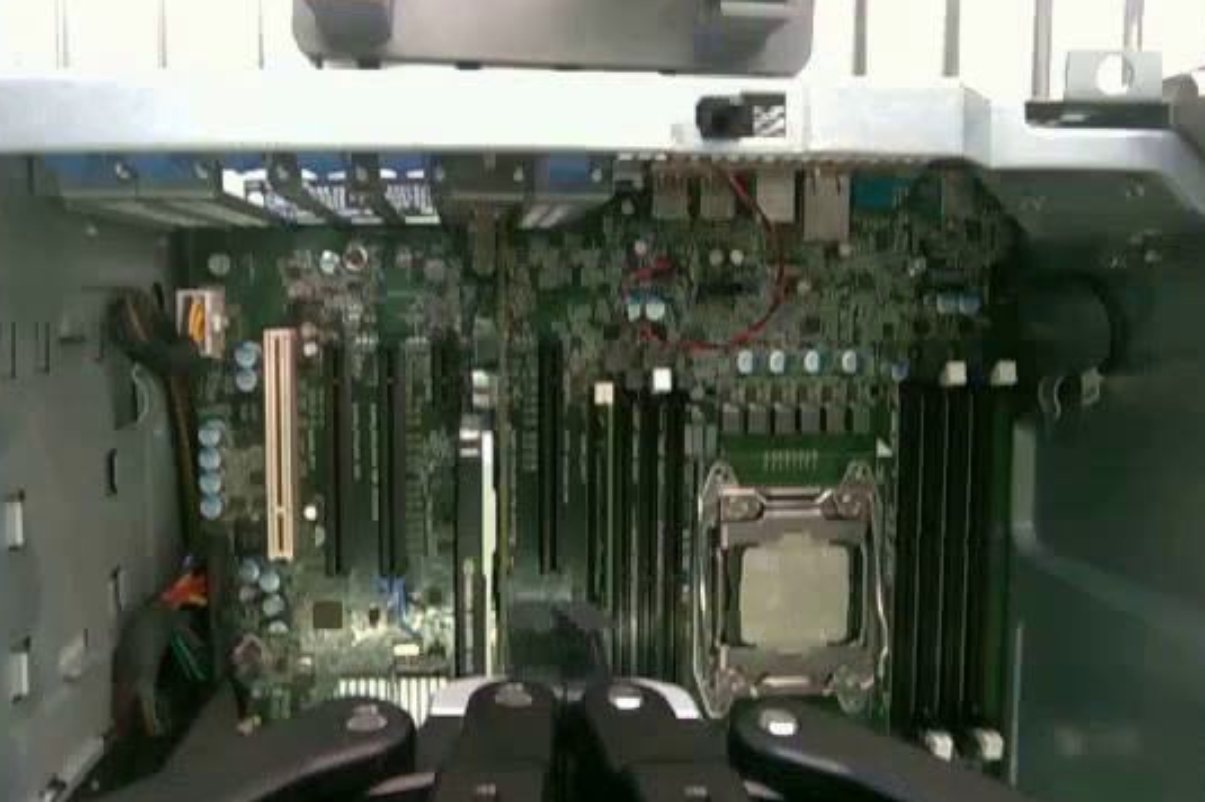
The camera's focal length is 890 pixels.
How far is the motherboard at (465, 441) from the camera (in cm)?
25.0
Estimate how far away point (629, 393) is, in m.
0.249
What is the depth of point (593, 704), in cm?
10.8
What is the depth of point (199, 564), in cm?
23.9
